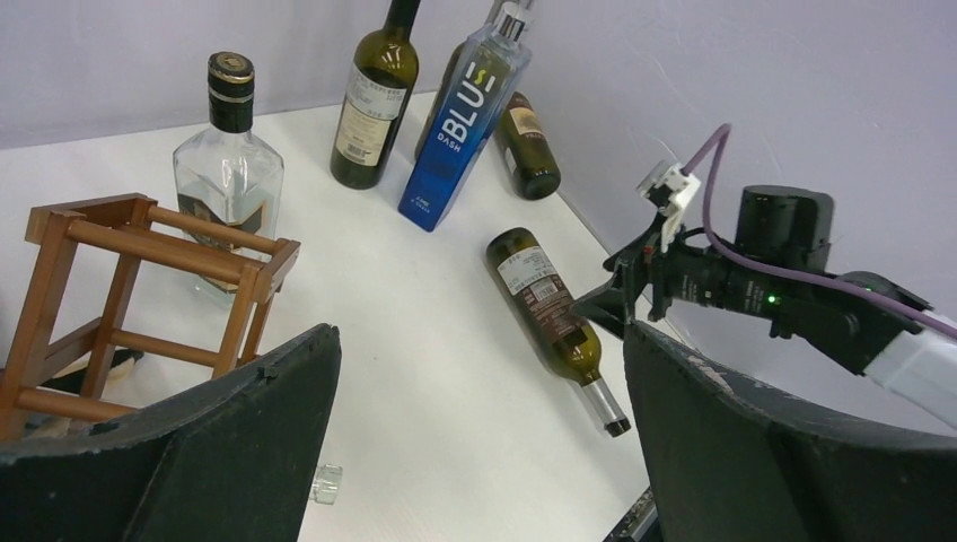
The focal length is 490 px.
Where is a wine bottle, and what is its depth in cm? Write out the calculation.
Pixel: (519, 136)
Edges: (503, 155), (545, 139)
Apparent size = sqrt((545 - 503)^2 + (155 - 139)^2) = 45 px
True size ≈ 7.3 cm
Distance from the camera = focal length * true size / apparent size = 490 * 7.3 / 45 = 79.5 cm
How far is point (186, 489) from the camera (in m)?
0.072
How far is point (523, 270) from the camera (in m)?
0.630
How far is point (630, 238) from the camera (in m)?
0.868
